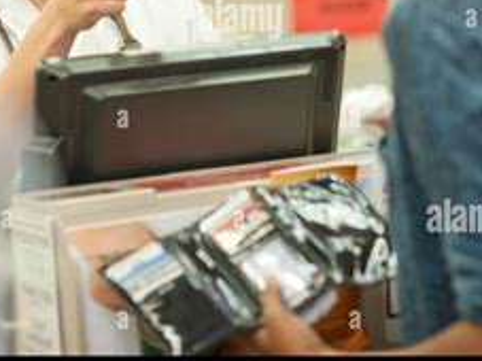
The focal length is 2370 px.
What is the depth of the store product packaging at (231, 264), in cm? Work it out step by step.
Edge pixels: (147, 329), (370, 200)
Real size ≈ 27.1 cm
Size in the image = √((370 − 147)² + (329 − 200)²) = 258 px
Depth = focal length × real size / size in the image = 2370 × 27.1 / 258 = 248.9 cm
